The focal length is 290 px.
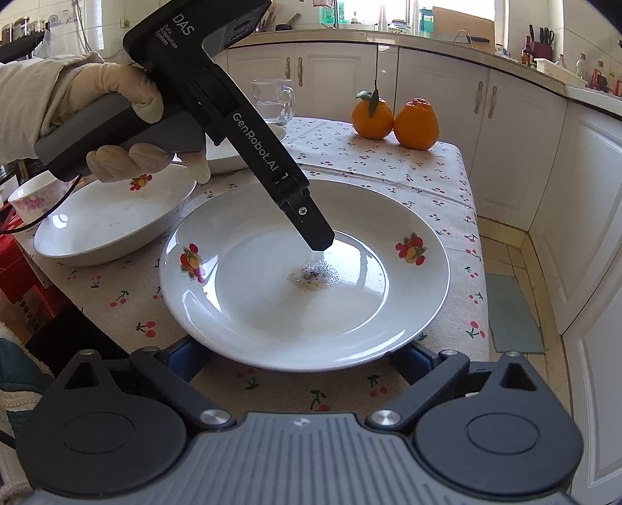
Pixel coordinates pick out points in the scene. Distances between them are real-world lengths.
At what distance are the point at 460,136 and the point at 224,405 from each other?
128.4 cm

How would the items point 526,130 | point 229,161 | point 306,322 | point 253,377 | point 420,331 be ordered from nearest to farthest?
point 420,331 → point 253,377 → point 306,322 → point 229,161 → point 526,130

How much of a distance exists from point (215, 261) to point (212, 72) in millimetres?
128

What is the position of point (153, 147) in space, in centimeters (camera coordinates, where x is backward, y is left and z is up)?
(-14.6, 8.9, 7.1)

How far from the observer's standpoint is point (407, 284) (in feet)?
0.579

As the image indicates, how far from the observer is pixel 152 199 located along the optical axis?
288 millimetres

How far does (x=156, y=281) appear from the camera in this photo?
7.76 inches

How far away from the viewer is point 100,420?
45 mm

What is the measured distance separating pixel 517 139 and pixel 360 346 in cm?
127.9

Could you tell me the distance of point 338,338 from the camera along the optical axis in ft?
0.473

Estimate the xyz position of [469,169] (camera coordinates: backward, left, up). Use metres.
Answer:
(-1.068, -0.733, 0.428)

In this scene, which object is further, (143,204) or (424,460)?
(143,204)

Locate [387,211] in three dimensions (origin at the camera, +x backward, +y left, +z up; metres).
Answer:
(-0.222, -0.068, 0.044)

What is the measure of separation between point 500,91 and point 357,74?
2.012 feet

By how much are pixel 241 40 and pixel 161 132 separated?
54.13 inches

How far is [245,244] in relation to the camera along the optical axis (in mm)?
217

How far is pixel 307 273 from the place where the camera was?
7.70 inches

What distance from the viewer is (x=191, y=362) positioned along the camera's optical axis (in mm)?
112

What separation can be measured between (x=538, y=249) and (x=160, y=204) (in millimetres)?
1358

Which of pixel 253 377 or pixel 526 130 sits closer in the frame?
pixel 253 377

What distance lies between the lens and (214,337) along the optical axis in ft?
0.397

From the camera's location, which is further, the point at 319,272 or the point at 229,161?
the point at 229,161

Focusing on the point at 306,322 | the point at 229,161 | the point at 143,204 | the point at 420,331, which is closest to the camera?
the point at 420,331
